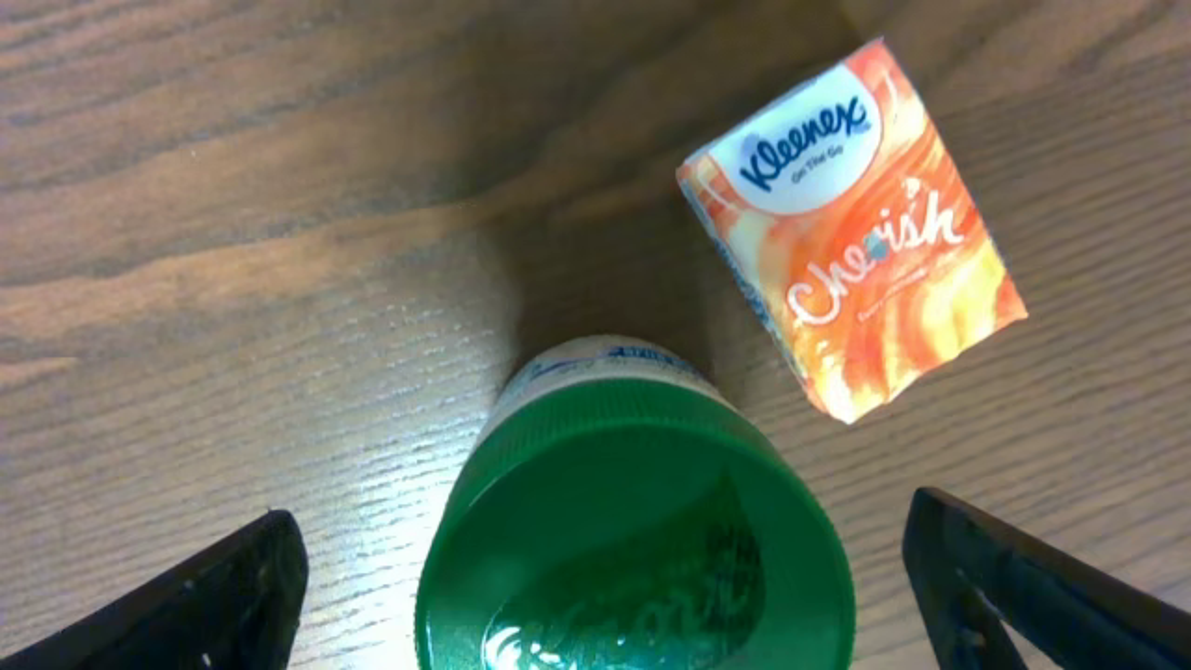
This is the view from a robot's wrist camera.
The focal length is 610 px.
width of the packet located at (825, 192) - 53 millimetres
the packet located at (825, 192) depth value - 133 millimetres
